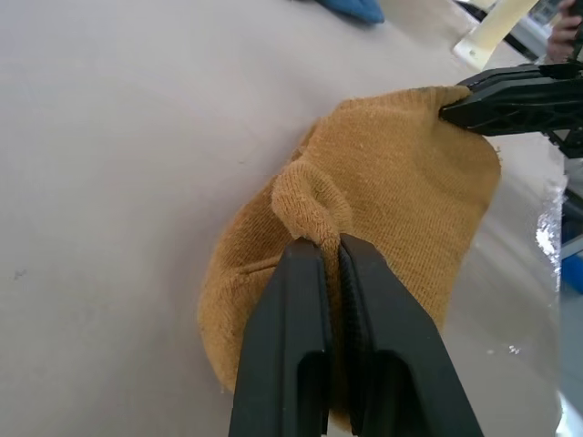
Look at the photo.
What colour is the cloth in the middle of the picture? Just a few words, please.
Golden brown
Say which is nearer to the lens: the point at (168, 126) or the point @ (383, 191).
Of the two, the point at (168, 126) and the point @ (383, 191), the one nearest the camera is the point @ (383, 191).
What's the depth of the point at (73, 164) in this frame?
The point at (73, 164) has a depth from the camera of 135 mm.
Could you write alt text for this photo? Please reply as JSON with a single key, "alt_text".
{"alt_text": "A dark gripper in the foreground pinches a piece of brown fabric above a pale surface, while another dark gripper holds the fabric at the upper right."}
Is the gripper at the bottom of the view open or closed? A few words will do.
Closed, pinching the fabric
